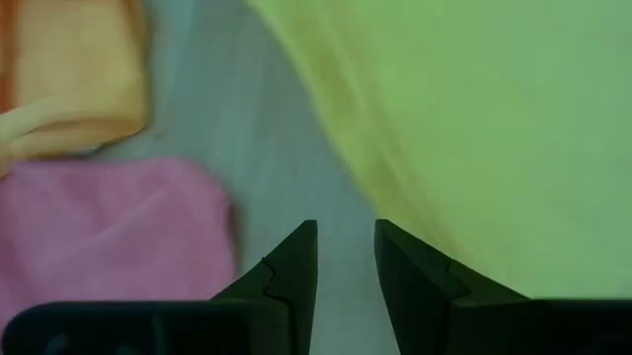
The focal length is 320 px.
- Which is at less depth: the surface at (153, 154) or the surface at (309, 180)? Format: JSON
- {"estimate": "surface at (309, 180)"}
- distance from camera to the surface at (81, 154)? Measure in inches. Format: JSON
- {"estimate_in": 9.5}
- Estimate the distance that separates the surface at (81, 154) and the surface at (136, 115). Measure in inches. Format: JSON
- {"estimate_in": 2.3}
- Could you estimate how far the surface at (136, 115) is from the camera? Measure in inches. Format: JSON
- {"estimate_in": 8.9}
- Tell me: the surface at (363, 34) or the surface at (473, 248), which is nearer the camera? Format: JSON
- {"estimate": "surface at (473, 248)"}
